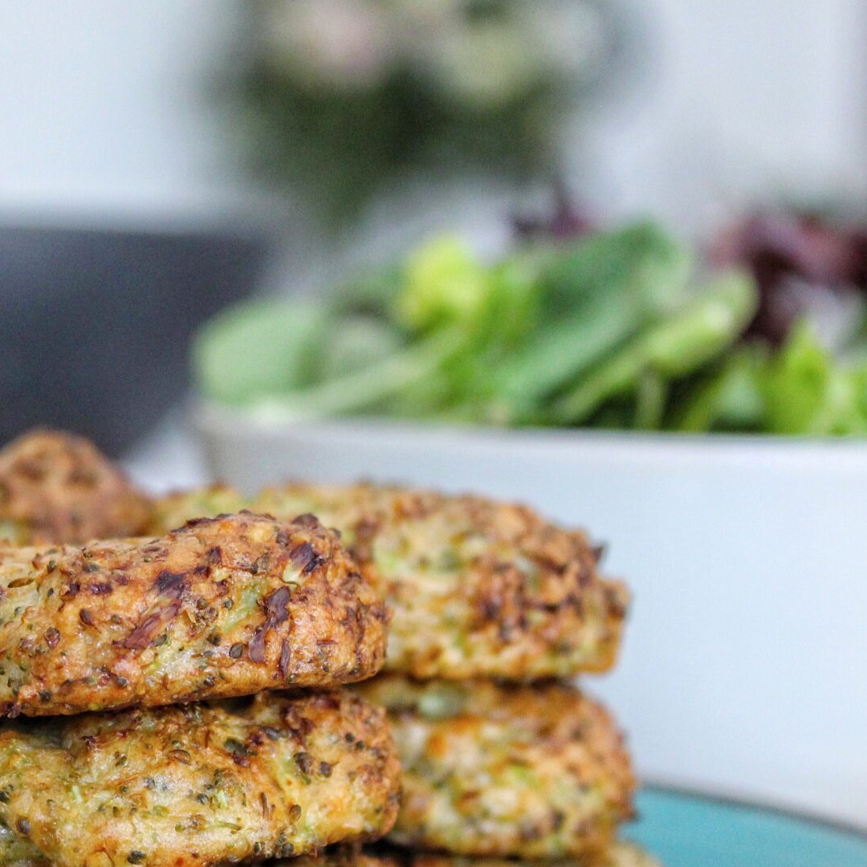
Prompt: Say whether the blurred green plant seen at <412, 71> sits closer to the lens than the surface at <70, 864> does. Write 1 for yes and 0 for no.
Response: 0

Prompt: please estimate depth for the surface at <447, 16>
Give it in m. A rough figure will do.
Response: 1.45

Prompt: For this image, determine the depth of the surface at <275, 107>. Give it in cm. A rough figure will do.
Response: 141

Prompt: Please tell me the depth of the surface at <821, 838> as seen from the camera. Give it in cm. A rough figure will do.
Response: 37

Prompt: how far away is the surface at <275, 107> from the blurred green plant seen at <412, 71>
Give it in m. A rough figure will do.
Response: 0.08

